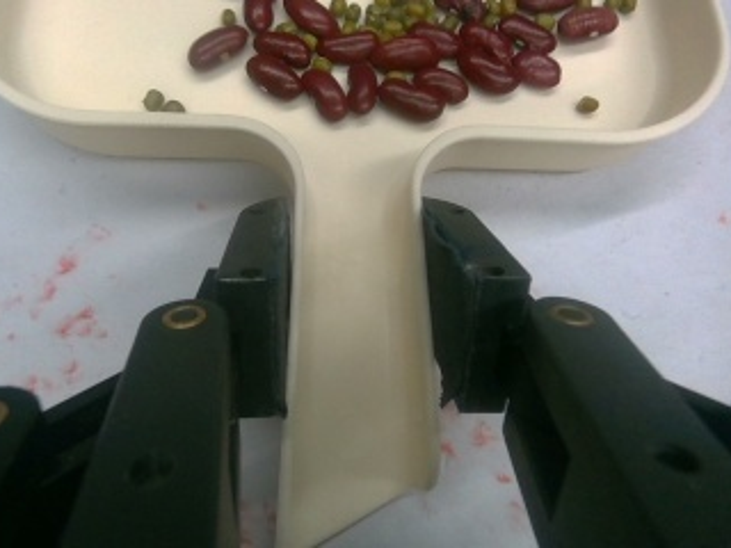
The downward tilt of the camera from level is 72°.
